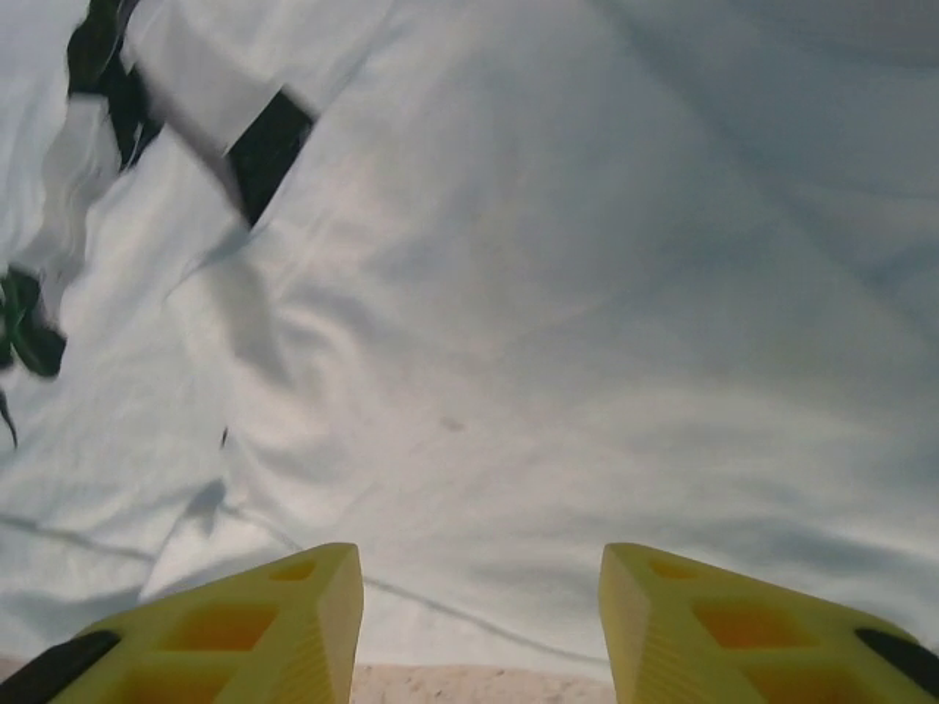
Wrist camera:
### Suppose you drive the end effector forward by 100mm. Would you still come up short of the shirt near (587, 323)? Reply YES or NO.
NO

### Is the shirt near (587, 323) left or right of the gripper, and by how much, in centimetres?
Best guess: 2.6cm to the right.

